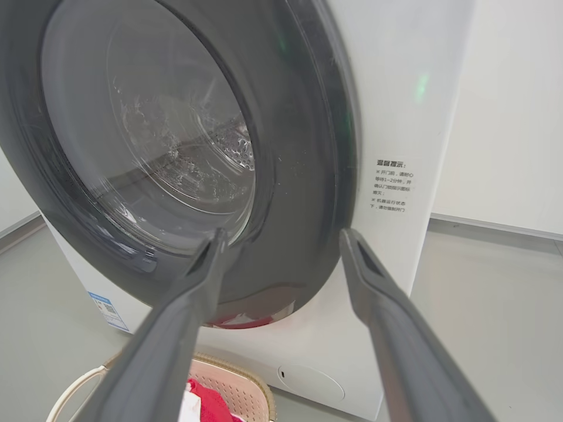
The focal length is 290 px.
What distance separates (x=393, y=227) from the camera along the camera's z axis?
24.8 centimetres

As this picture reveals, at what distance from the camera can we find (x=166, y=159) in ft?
1.16

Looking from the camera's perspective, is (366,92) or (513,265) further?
(513,265)

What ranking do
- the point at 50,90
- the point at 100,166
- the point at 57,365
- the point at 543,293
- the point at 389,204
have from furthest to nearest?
the point at 543,293
the point at 57,365
the point at 100,166
the point at 50,90
the point at 389,204

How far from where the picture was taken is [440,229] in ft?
2.93

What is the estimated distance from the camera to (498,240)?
836mm

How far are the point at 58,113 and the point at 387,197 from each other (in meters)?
0.39

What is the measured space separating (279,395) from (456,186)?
67.1cm

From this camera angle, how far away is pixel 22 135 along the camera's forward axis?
1.097ft

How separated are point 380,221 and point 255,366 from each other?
351 mm

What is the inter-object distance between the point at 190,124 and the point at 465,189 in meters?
0.75

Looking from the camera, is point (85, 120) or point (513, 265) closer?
point (85, 120)

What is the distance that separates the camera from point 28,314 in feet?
2.24

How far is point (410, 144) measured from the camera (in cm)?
20.8

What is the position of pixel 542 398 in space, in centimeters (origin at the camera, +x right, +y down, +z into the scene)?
(44.8, 32.3, 48.2)

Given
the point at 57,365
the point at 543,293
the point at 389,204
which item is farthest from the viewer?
the point at 543,293

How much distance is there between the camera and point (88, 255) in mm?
398

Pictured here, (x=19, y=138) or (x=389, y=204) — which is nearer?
(x=389, y=204)

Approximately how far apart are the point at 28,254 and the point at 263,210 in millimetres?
1025

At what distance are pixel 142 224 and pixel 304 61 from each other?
12.72 inches

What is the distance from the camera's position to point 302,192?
8.65 inches

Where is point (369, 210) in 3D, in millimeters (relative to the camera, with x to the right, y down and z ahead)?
(74, -1, 246)

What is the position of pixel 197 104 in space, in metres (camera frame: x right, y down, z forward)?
(-0.086, -0.110, 0.293)
